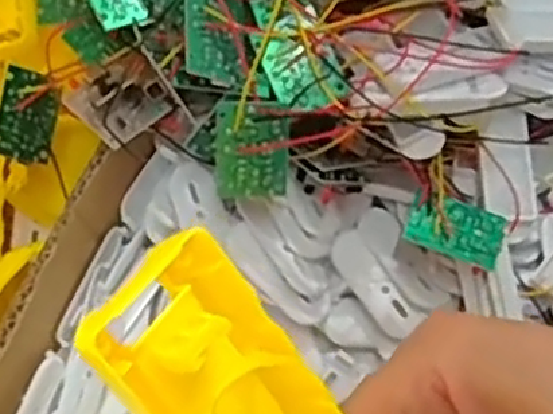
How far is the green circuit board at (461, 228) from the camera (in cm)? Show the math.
Edges: (409, 211), (502, 247)
Physical size ~ 3.7 cm
Size in pixels = sqrt((502 - 409)**2 + (247 - 211)**2) = 100 px
Focal length ~ 880 px
Distance = focal length * physical size / size in pixels = 880 * 3.7 / 100 = 32.6 cm
